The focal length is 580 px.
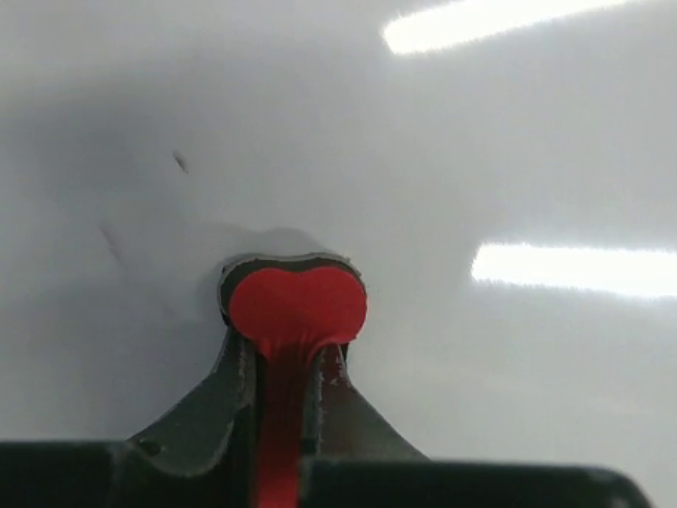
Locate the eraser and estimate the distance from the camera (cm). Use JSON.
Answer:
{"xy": [294, 304], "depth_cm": 13.0}

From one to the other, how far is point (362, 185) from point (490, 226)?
3.8 cm

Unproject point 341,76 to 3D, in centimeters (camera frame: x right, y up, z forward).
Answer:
(0.1, 4.4, 14.5)

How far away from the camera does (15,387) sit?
162mm

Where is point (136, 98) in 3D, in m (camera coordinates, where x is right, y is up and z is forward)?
(-0.050, 0.039, 0.142)

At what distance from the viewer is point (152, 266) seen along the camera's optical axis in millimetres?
154

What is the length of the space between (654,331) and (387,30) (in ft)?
0.38

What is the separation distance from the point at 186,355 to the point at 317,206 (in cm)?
5.7

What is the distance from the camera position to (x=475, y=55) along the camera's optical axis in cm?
14.8

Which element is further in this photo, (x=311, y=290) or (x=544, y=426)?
(x=544, y=426)

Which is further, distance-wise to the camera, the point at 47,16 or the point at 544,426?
the point at 544,426

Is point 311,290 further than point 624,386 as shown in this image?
No

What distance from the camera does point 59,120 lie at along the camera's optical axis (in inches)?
5.62

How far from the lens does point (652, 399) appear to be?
0.586 feet

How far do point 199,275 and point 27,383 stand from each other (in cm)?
6.2

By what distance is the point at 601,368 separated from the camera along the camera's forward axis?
17.4cm

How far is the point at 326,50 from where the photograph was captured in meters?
0.14

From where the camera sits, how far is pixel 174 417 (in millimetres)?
92
